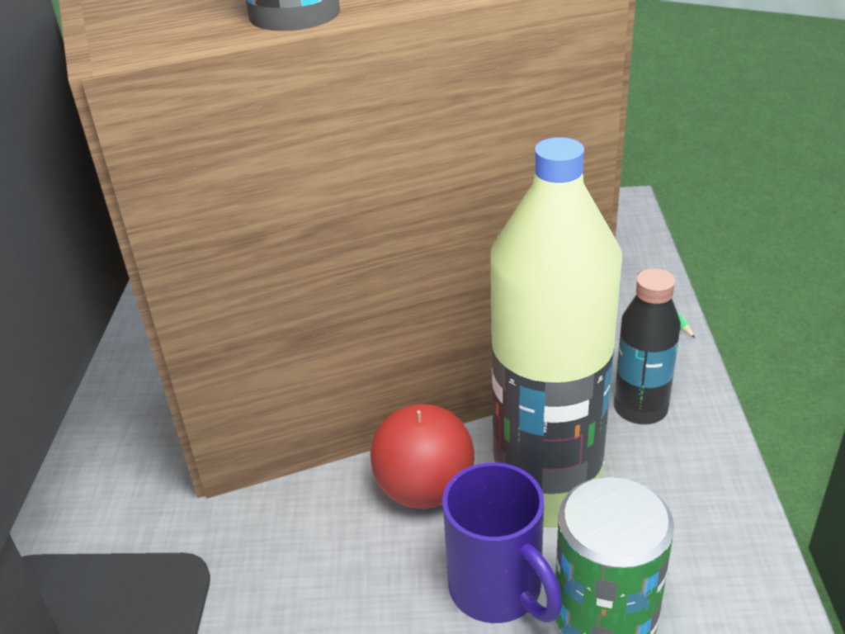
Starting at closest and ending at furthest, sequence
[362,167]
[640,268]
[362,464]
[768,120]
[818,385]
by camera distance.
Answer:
[362,167] < [362,464] < [640,268] < [818,385] < [768,120]

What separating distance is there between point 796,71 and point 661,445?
2.673 m

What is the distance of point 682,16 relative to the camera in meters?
3.520

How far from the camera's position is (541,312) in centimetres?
60.9

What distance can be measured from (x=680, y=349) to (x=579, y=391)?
28.3 cm

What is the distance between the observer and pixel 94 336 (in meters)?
0.707

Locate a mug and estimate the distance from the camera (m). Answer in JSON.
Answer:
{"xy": [498, 563], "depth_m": 0.631}

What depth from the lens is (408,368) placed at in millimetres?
775

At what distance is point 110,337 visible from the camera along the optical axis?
96.5cm

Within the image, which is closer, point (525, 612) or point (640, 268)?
point (525, 612)

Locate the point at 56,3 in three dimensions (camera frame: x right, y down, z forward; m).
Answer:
(-1.590, -1.360, 4.051)

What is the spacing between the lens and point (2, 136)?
0.576 metres

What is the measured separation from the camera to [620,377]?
81.0cm

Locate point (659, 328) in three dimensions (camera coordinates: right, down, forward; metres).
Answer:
(0.193, 0.010, 0.760)

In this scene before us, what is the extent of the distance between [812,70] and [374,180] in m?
2.855

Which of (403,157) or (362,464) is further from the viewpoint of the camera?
(362,464)

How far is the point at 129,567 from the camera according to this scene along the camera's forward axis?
2.360 feet

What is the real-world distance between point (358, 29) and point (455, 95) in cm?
8.6
